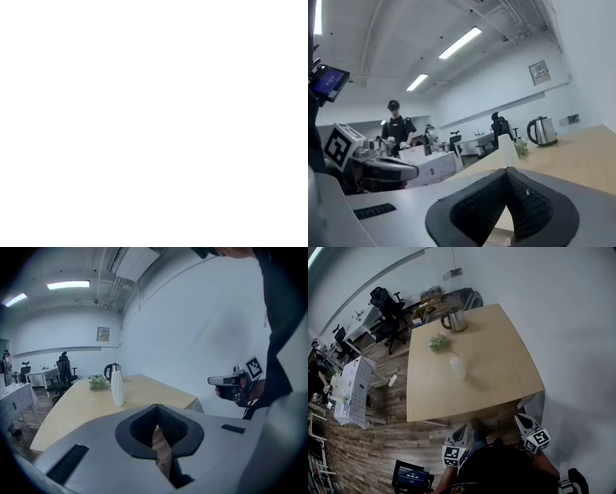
The camera depth at point 442,22 is 2.43 m.
Between point 501,47 and the vase located at 505,156, the one more in the foreground is the vase located at 505,156.
From point 479,20 to the vase located at 505,156 it is 2.97 m.
Looking at point 593,82 and point 506,161, the camera sits closer to point 506,161.
